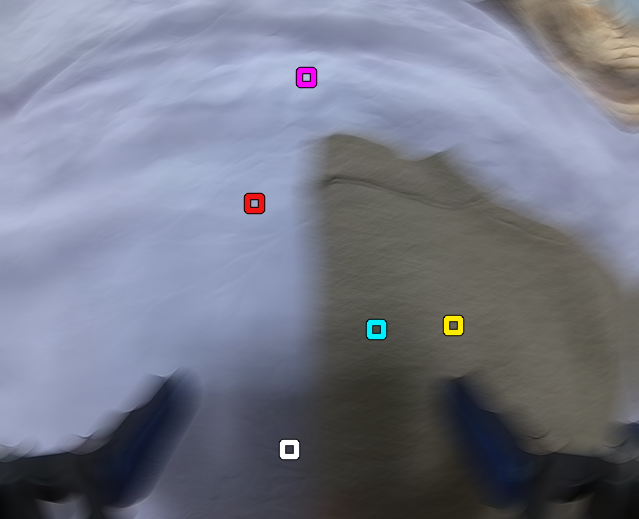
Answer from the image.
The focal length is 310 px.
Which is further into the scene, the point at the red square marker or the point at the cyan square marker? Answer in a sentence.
Of the two, the point at the red square marker and the point at the cyan square marker, the farther is the point at the red square marker.
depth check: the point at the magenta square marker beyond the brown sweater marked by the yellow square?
Yes.
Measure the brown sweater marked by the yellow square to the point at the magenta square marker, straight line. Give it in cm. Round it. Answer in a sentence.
Going straight from the brown sweater marked by the yellow square to the point at the magenta square marker covers 17 centimeters.
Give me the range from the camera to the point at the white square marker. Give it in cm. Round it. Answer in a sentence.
Judging by eye, the point at the white square marker is 12 centimeters from the camera.
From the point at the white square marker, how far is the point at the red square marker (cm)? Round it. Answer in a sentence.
Going straight from the point at the white square marker to the point at the red square marker covers 12 centimeters.
